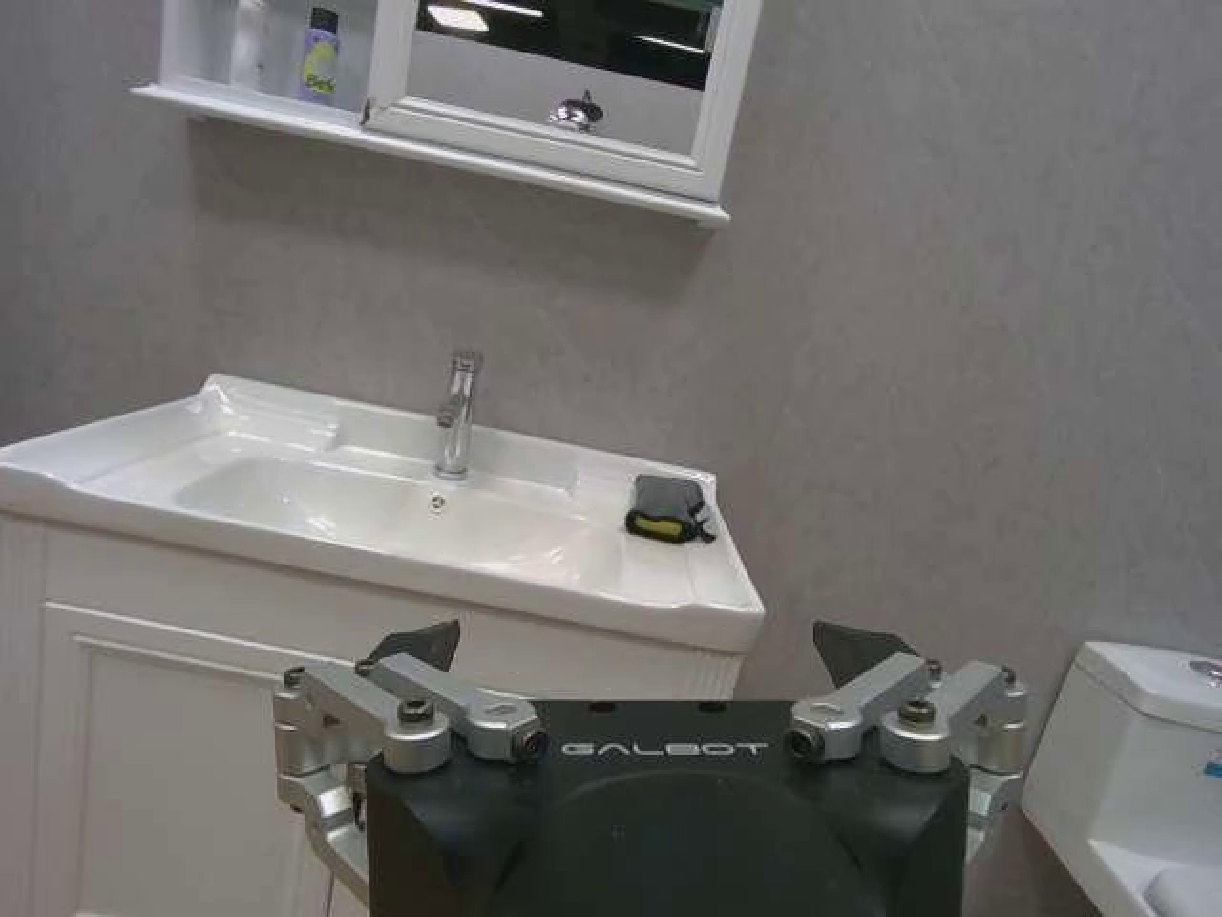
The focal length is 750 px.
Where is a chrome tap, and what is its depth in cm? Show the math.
Pixel: (455, 411)
Edges: (447, 478), (465, 349)
Size in the image = sqrt((465 - 447)^2 + (478 - 349)^2) = 130 px
Real size ≈ 19.3 cm
Distance = focal length * real size / size in the image = 750 * 19.3 / 130 = 111.3 cm
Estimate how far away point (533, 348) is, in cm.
113.3
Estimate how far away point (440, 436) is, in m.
1.146
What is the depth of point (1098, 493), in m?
1.170
